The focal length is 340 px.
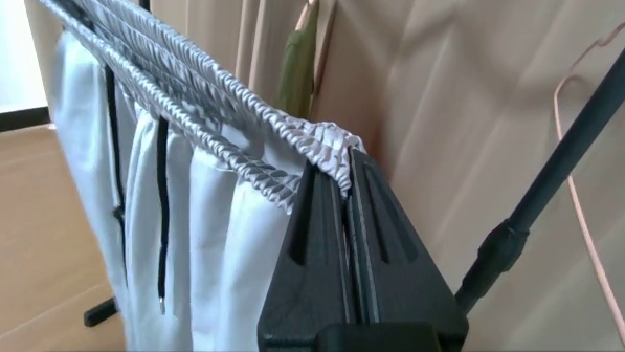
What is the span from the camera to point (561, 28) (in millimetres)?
387

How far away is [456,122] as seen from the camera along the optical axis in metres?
0.51

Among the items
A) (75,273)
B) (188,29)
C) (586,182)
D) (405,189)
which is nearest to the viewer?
(586,182)

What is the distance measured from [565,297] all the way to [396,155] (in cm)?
32.4

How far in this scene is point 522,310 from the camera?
531 millimetres

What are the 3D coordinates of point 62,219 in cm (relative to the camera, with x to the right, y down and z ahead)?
(-93.6, 16.3, 126.7)

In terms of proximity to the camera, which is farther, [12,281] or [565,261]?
[12,281]

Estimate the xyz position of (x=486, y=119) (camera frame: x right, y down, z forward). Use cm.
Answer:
(24.8, -8.0, 47.7)

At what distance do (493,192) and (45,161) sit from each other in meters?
1.76

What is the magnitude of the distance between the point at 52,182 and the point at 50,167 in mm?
119

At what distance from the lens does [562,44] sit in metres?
0.39

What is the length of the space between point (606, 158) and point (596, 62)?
116 millimetres

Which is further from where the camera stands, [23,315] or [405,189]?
[23,315]

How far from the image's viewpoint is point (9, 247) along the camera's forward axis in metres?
1.16

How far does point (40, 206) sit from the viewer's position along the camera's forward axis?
130.1 centimetres

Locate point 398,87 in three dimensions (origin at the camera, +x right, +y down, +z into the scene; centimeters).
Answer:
(13.8, -14.1, 53.7)

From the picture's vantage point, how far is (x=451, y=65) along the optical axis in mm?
483

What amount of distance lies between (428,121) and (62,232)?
4.335ft

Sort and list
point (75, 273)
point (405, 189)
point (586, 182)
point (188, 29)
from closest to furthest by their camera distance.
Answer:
1. point (586, 182)
2. point (405, 189)
3. point (188, 29)
4. point (75, 273)

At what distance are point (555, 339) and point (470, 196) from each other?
0.26m

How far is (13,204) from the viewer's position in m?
1.30

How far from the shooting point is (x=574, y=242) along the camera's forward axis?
45.0 centimetres

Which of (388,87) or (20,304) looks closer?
(388,87)
